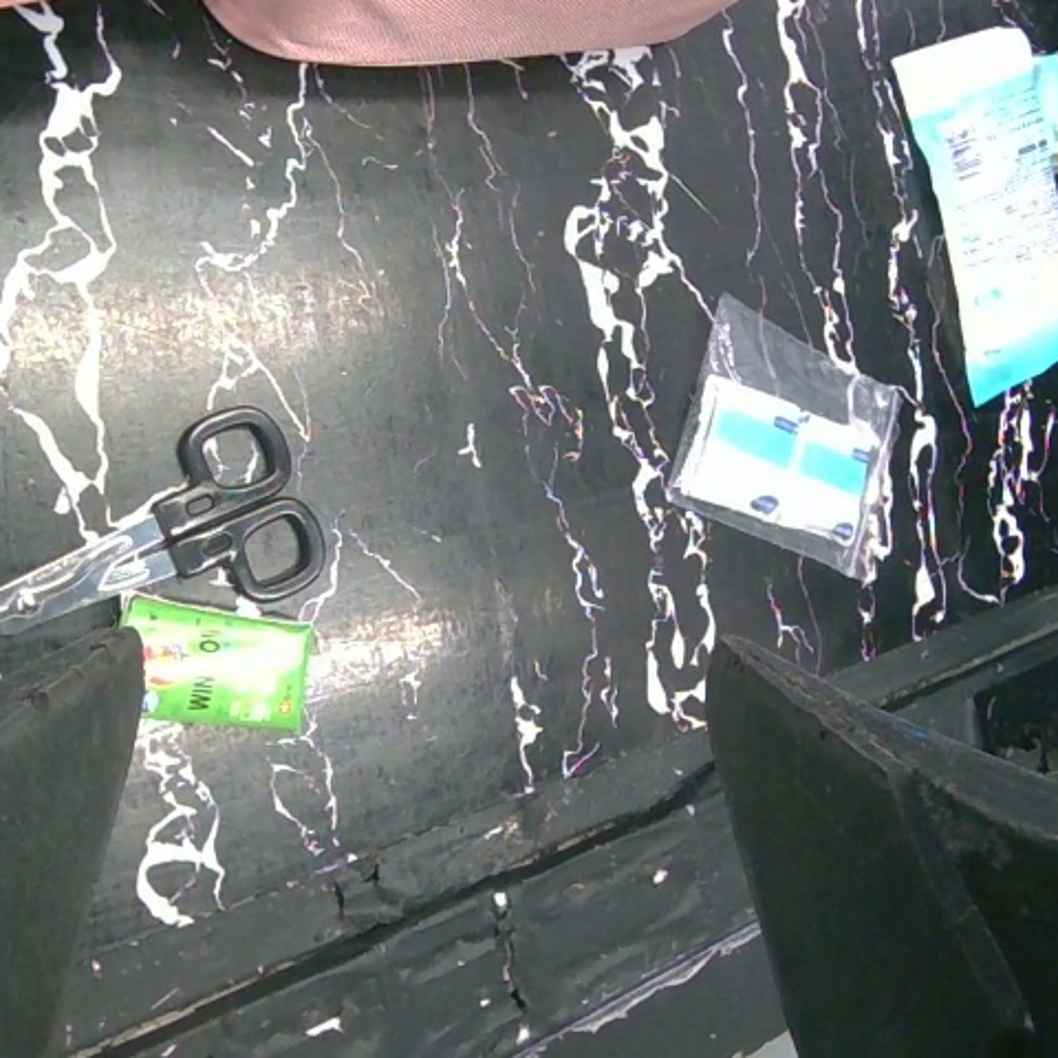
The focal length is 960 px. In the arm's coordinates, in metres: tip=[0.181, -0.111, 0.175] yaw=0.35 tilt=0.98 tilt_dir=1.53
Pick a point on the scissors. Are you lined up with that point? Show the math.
Scissors: at (181, 538)
Going straight down, the gripper lands at: (174, 598)
Offset right in the picture ≈ 0.006 m
Offset up in the picture ≈ 0.017 m
Picture right, in the arm's axes = (cos(yaw), sin(yaw)) = (cos(0.35), sin(0.35)) = (0.939, 0.343)
Picture up, in the arm's axes = (-sin(yaw), cos(yaw)) = (-0.343, 0.939)
Move = offset right * picture right + offset up * picture up = 0.006 * (0.939, 0.343) + 0.017 * (-0.343, 0.939) = (0.000, 0.018) m
New position = tip + move = (0.181, -0.111) + (0.000, 0.018) = (0.181, -0.093) m
Length of the move = sqrt(0.000^2 + 0.018^2) = 0.018 m
Lined up (within 0.02 m)? 0.018 < 0.02, so yes
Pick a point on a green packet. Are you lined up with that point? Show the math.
Green packet: at (228, 662)
Going straight down, the gripper lands at: (174, 598)
Offset right in the picture ≈ 0.015 m
Offset up in the picture ≈ -0.019 m
Picture right, in the arm's axes = (cos(yaw), sin(yaw)) = (cos(0.35), sin(0.35)) = (0.939, 0.343)
Picture up, in the arm's axes = (-sin(yaw), cos(yaw)) = (-0.343, 0.939)
Move = offset right * picture right + offset up * picture up = 0.015 * (0.939, 0.343) + (-0.019) * (-0.343, 0.939) = (0.021, -0.013) m
New position = tip + move = (0.181, -0.111) + (0.021, -0.013) = (0.202, -0.124) m
Length of the move = sqrt(0.021^2 + (-0.013)^2) = 0.025 m
Lined up (within 0.02 m)? 0.025 >= 0.02, so no
